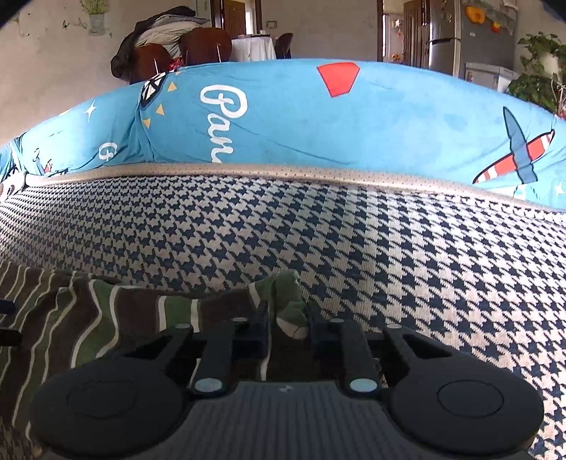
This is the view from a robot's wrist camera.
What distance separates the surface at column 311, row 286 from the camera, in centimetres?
21.2
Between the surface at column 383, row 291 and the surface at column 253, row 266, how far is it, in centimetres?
11.4
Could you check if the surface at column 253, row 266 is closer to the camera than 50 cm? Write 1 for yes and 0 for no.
1
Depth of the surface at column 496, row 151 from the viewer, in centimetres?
28.0
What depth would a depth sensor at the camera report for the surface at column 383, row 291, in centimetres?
20.1
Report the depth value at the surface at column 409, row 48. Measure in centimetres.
305.9
